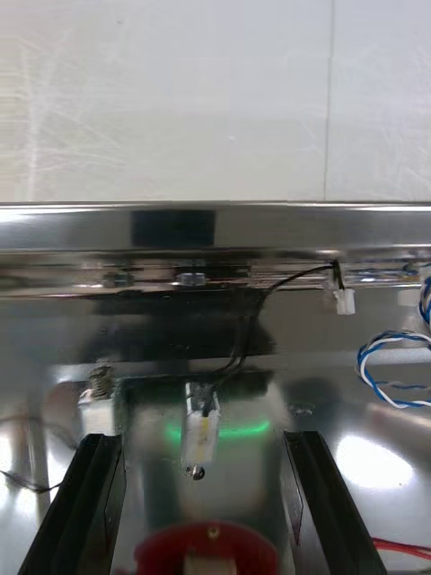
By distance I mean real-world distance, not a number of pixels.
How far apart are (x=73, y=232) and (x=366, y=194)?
0.312ft

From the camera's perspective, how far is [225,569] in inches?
5.54

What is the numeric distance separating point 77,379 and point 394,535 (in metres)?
0.146

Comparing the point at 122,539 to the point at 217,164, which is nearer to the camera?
the point at 217,164

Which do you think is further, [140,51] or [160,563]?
[160,563]

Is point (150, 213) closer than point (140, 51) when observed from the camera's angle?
Yes

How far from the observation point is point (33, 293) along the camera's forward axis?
11.4 centimetres

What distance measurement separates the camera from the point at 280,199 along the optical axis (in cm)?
11.7

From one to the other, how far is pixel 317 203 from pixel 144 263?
5.0 cm

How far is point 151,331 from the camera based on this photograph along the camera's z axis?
120 millimetres

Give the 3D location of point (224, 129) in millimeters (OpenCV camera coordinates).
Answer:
(6, -47, 112)

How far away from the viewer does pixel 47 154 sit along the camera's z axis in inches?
4.28

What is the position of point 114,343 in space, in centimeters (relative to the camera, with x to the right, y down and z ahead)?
(-3.1, 2.2, 12.0)

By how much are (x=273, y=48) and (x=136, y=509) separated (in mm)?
168

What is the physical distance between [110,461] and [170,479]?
0.050m

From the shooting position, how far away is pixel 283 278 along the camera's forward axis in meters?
0.121

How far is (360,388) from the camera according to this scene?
133 mm

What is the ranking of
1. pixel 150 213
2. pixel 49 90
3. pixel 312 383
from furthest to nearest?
pixel 312 383
pixel 49 90
pixel 150 213

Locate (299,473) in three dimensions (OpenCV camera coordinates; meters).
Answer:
(0.023, 0.048, 0.086)

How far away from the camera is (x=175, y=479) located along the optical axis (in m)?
0.132

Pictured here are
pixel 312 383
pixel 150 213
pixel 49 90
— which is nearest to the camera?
pixel 150 213

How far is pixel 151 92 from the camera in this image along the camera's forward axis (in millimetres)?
108
